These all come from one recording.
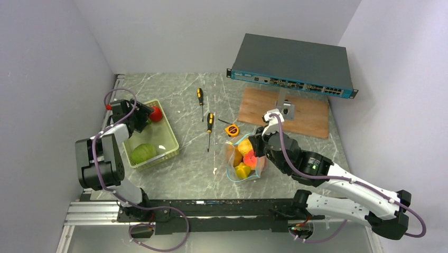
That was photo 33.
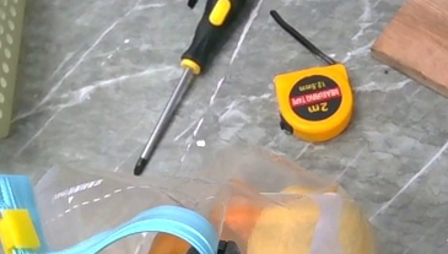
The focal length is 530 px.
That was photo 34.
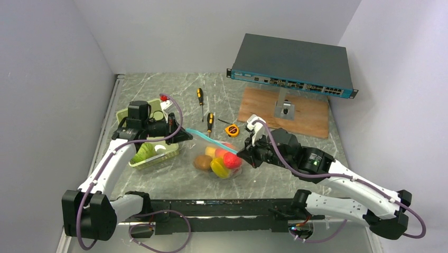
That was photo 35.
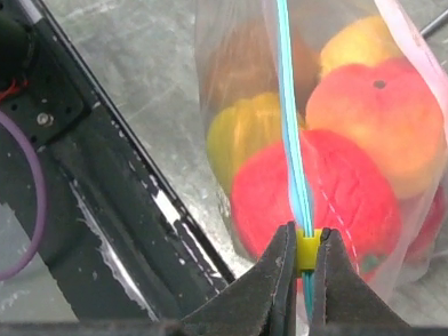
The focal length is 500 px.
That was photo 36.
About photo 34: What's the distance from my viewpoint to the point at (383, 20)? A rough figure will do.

About 451 mm.

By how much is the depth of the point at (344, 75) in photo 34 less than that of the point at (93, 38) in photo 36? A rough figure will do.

82 mm.

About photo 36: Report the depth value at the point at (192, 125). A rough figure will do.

About 441 mm.

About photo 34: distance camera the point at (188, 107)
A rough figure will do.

About 451 mm.

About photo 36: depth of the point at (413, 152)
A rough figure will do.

About 213 mm.

